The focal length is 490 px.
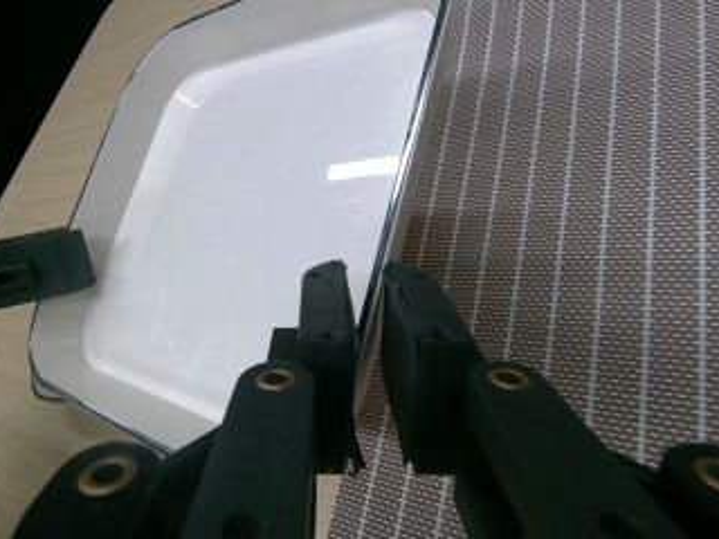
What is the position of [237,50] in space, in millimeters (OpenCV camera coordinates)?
(-52, -92, 201)

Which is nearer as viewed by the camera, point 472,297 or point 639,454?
point 639,454

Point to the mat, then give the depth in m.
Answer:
[632, 225], 0.164 m

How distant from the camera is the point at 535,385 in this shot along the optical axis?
2.74 inches

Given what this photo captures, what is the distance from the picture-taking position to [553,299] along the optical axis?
6.52 inches

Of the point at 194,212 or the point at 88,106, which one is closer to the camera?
the point at 194,212

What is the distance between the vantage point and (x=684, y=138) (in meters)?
0.17

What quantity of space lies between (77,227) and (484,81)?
18.5cm

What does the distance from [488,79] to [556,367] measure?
0.13m

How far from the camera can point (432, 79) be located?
11.2 cm

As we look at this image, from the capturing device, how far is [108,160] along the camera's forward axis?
7.66 inches

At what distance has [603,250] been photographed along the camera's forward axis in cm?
16.5

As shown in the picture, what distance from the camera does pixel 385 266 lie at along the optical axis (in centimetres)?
9.7

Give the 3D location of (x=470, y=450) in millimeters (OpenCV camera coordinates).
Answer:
(16, 27, 73)

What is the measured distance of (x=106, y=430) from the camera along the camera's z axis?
0.25 m

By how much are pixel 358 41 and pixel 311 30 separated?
2.3 centimetres

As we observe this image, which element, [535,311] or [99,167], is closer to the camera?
[535,311]

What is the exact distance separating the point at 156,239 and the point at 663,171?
18.1 cm
